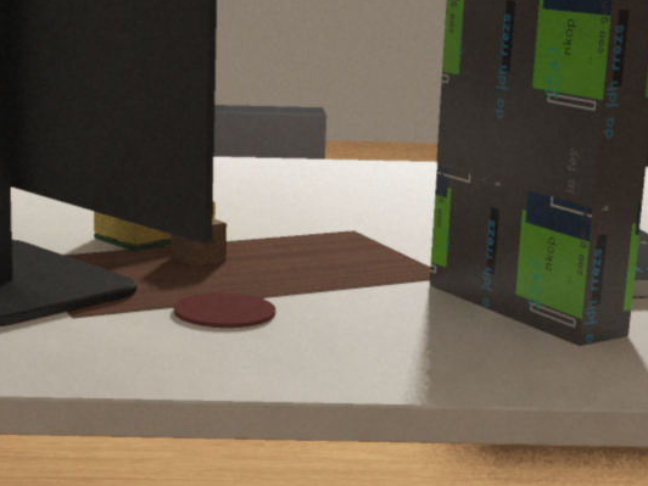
**What distance is the box seen at 545,150 from the camera at?**
The box seen at 545,150 sits about 104.4 cm away.

**What distance separates the coaster seen at 224,309 from the camera?**
The depth is 107.4 cm.

**i need the depth for the monitor seen at 34,90**
Estimated at 104.5 cm.

**The surface at 62,191 to the coaster seen at 224,309, how far?**
That's roughly 17.2 cm.

